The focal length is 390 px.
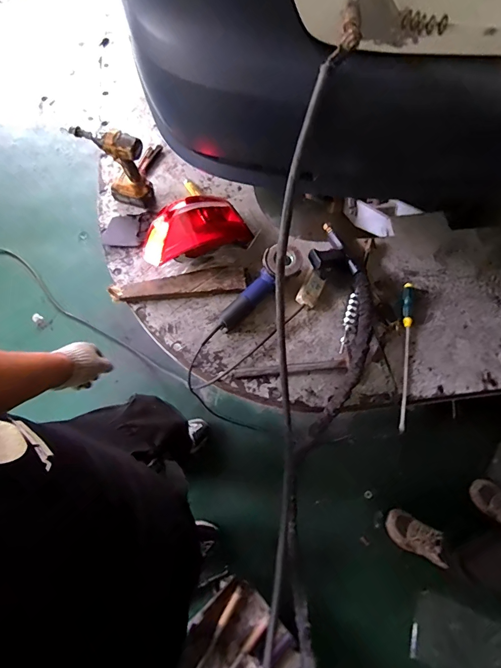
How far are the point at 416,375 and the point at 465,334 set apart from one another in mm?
200

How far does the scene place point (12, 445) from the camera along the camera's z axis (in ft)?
0.82

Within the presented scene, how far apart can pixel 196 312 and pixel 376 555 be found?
3.279ft

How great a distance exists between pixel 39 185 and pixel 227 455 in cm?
153.0

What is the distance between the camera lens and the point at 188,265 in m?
1.11

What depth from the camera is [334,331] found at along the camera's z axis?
1.07m

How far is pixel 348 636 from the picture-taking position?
47.92 inches

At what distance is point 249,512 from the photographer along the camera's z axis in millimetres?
1357

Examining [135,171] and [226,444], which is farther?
[226,444]

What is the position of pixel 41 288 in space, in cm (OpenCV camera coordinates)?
(-88.5, -19.8, 163.9)

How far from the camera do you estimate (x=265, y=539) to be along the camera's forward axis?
1312mm

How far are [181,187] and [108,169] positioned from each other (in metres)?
0.27

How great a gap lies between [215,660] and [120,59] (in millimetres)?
2041

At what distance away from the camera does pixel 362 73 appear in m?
0.53

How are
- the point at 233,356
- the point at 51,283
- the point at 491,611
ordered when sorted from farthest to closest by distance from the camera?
the point at 51,283 > the point at 491,611 > the point at 233,356

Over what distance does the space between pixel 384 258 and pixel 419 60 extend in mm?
652

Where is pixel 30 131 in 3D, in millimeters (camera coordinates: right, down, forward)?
(-1142, -1055, 1949)

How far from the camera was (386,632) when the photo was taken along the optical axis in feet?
4.07

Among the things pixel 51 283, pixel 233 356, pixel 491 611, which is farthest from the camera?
pixel 51 283

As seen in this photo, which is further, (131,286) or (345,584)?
(345,584)

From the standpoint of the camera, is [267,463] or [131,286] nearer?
[131,286]

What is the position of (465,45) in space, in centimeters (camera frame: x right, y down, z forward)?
(30.3, -40.7, 52.1)

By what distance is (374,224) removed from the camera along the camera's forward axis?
1.40 meters
